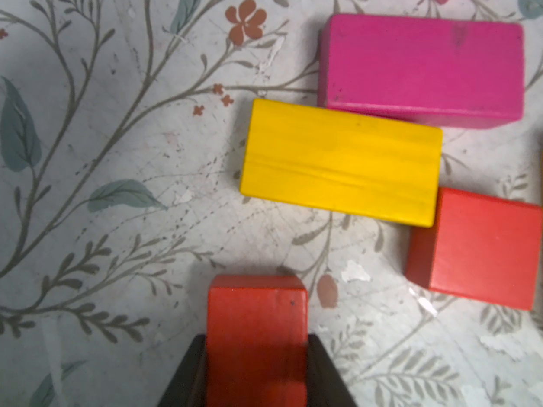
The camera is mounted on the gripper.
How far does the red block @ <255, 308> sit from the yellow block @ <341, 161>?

48 mm

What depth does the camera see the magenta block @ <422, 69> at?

90 mm

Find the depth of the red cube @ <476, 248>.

90 mm

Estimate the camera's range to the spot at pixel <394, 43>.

89 mm

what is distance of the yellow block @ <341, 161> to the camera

89 mm

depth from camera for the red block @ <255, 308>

85 mm

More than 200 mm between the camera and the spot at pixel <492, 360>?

No

